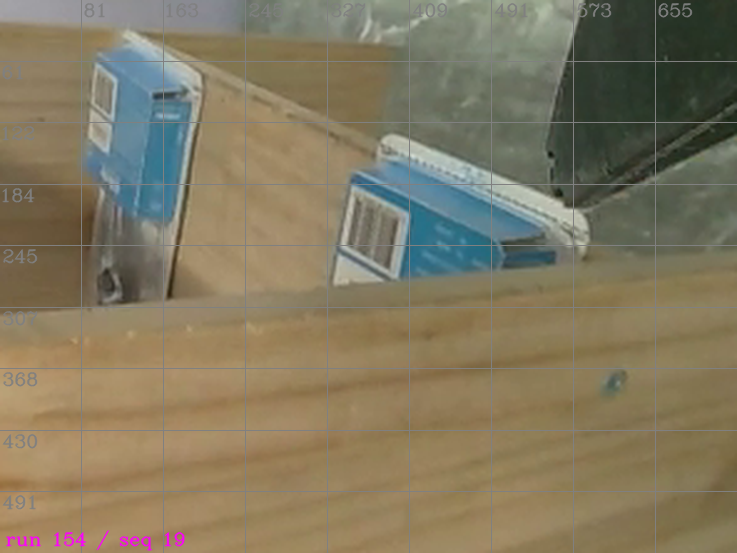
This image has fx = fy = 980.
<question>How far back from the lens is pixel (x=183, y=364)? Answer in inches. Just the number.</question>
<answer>8.2</answer>
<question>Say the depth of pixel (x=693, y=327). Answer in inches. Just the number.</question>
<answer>12.7</answer>
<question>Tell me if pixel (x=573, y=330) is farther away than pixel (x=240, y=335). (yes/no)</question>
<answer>yes</answer>
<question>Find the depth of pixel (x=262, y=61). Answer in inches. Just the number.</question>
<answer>25.2</answer>
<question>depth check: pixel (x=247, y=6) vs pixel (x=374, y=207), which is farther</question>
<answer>pixel (x=247, y=6)</answer>
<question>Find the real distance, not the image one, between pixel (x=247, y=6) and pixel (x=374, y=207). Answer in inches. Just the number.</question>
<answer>21.9</answer>
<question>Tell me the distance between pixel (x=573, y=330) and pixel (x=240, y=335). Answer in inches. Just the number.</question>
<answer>4.4</answer>
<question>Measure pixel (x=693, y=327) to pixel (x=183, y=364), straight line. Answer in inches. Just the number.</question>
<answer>7.2</answer>
